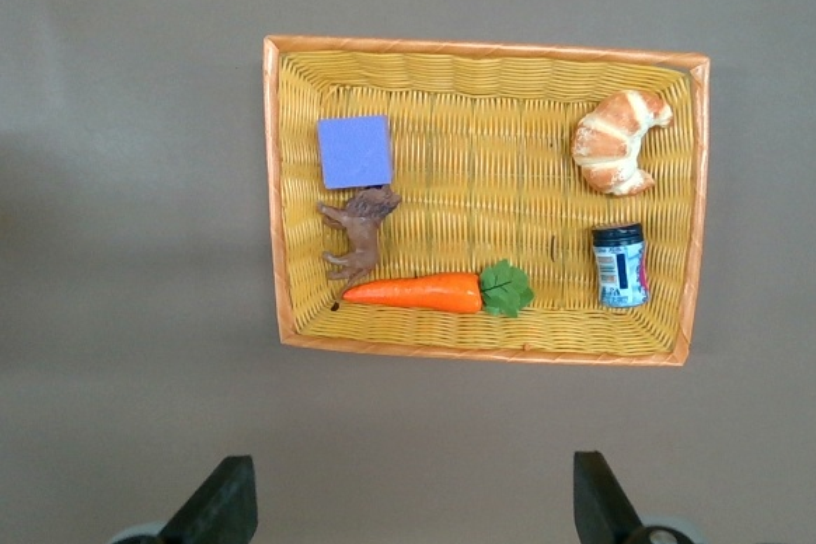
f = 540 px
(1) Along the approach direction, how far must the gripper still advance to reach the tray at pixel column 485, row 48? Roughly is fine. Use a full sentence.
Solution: Along where the gripper points, the separation between its tips and the tray at pixel column 485, row 48 is 323 mm.
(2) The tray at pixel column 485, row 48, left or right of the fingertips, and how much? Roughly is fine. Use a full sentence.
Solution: The lateral offset of the tray at pixel column 485, row 48 from the gripper fingertips is 43 mm to the right.
